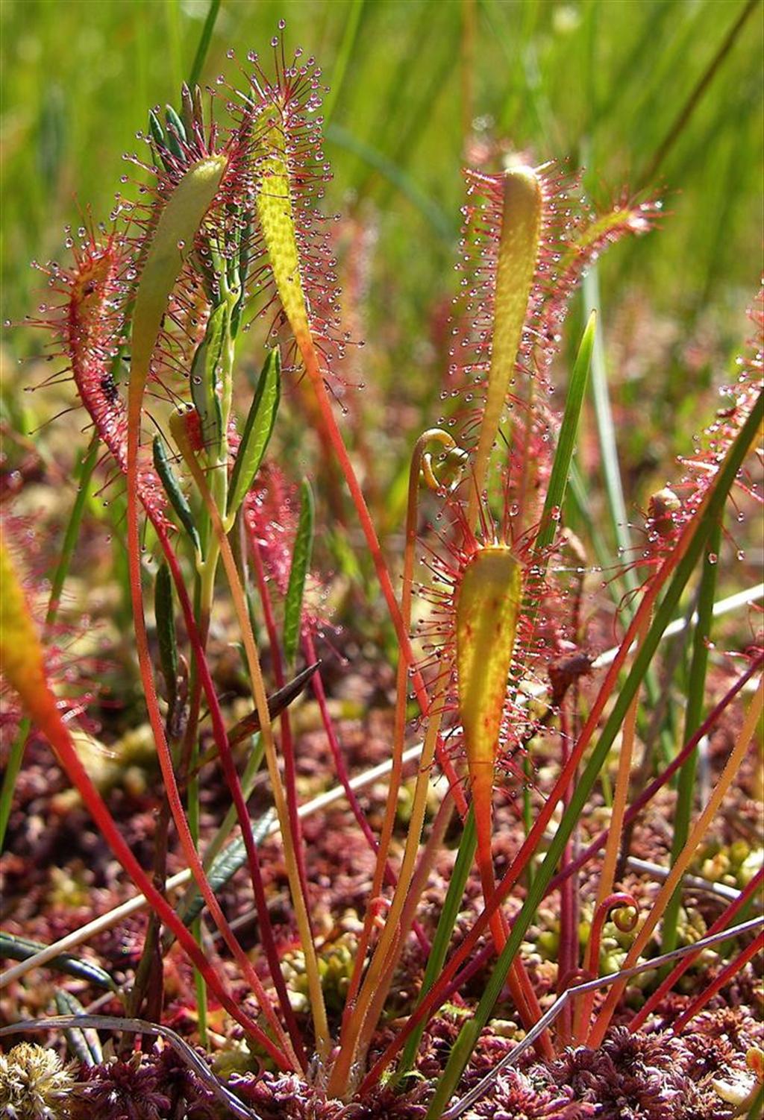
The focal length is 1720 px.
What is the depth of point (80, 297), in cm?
15.4
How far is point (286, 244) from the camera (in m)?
0.150
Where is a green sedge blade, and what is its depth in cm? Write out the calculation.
Position in the image: (445, 928)
Opposite edges: (402, 1074), (471, 807)
Size in pixels = sqrt((471 - 402)^2 + (1074 - 807)^2) = 276 px
True size ≈ 2.5 cm
Depth = focal length * true size / size in pixels = 1720 * 2.5 / 276 = 15.6 cm
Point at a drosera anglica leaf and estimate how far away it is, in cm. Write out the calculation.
Position in the image: (507, 308)
Opposite edges: (471, 526), (527, 167)
Size in pixels = sqrt((527 - 471)^2 + (526 - 167)^2) = 363 px
True size ≈ 3.2 cm
Depth = focal length * true size / size in pixels = 1720 * 3.2 / 363 = 15.2 cm
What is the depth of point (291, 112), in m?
0.153
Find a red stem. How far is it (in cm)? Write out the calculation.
Position in the image: (163, 742)
Opposite edges: (131, 410), (279, 1037)
Size in pixels = sqrt((279 - 131)^2 + (1037 - 410)^2) = 644 px
True size ≈ 5.7 cm
Depth = focal length * true size / size in pixels = 1720 * 5.7 / 644 = 15.2 cm
